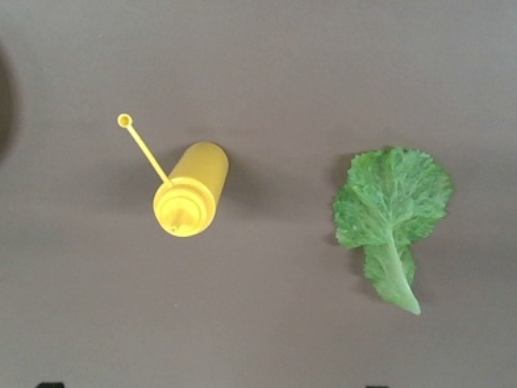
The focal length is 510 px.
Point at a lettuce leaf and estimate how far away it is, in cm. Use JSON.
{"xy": [391, 203], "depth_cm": 50.5}
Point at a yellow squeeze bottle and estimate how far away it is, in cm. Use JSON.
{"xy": [187, 197], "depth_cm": 37.6}
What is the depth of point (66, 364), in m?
0.604
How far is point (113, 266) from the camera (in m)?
0.560
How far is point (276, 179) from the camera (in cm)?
52.4
